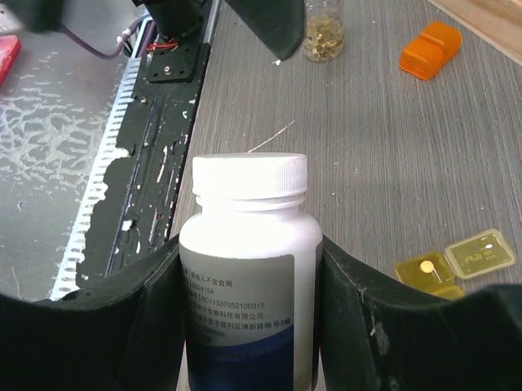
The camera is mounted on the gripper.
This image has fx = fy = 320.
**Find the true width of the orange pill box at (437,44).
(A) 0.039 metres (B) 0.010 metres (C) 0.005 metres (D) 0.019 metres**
(A) 0.039 metres

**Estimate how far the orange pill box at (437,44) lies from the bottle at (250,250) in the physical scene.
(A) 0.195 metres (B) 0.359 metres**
(B) 0.359 metres

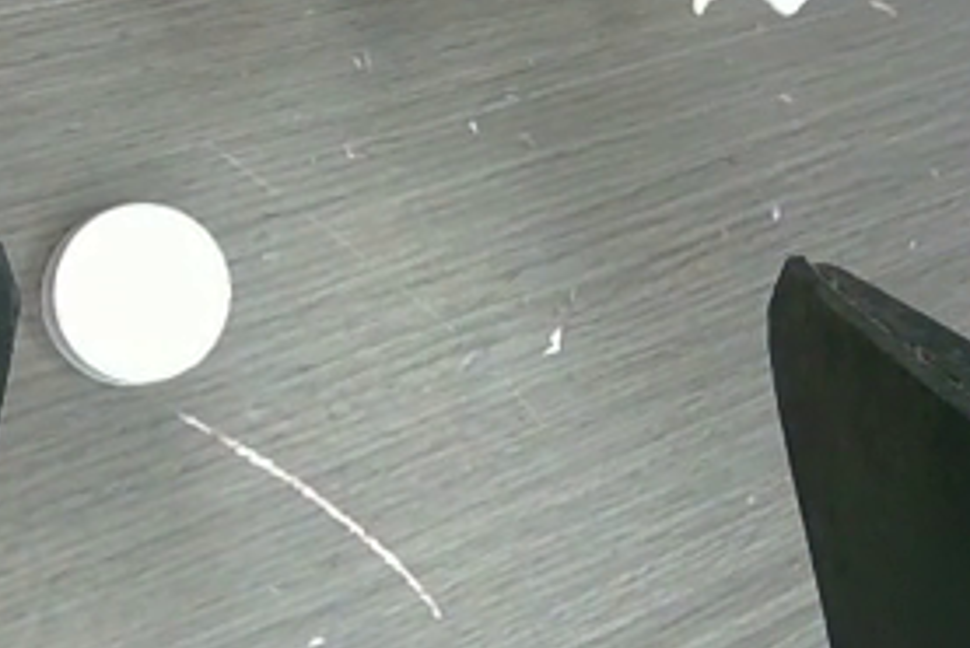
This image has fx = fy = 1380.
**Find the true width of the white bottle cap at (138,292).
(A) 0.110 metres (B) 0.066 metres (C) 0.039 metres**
(C) 0.039 metres

